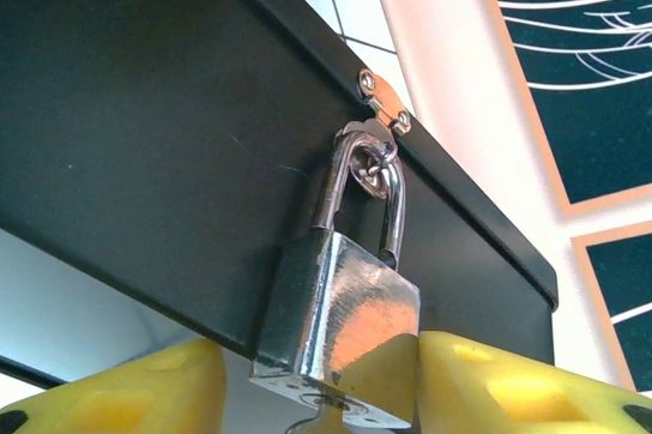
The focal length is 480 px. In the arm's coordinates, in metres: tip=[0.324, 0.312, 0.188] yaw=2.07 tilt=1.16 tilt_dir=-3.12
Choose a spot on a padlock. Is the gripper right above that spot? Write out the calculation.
Padlock: pixel (339, 330)
Where the gripper would land: (317, 359)
Gap right in the image ~ -0.006 m (as if seen from straight overhead; perspective puts the point's pixel right of the landing spot)
Gap up in the image ~ 0.003 m
Image right, in the arm's axes = (cos(yaw), sin(yaw)) = (cos(2.07), sin(2.07)) = (-0.479, 0.878)
Image up, in the arm's axes = (-sin(yaw), cos(yaw)) = (-0.878, -0.479)
Move = gap right * image right + gap up * image up = -0.006 * (-0.479, 0.878) + 0.003 * (-0.878, -0.479) = (0.000, -0.007) m
Goal = tip + move = (0.324, 0.312) + (0.000, -0.007) = (0.324, 0.305) m
Length of the move = sqrt(0.000**2 + (-0.007)**2) = 0.007 m
Lined up (within 0.02 m)? 0.007 < 0.02, so yes
